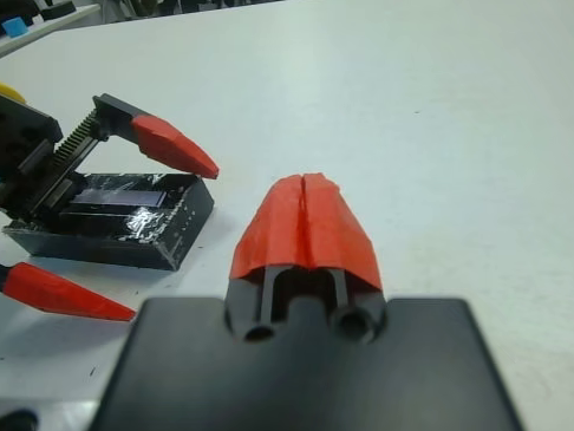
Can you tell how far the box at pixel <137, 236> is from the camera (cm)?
18.6 centimeters or so.
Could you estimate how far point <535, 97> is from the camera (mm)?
Maybe 246 millimeters.
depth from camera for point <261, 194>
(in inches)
Approximately 9.0 inches.
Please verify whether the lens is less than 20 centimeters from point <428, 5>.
no
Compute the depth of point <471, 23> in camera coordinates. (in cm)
Roughly 38.3 centimeters.
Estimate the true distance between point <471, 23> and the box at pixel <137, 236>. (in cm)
I get 41.2 centimeters.
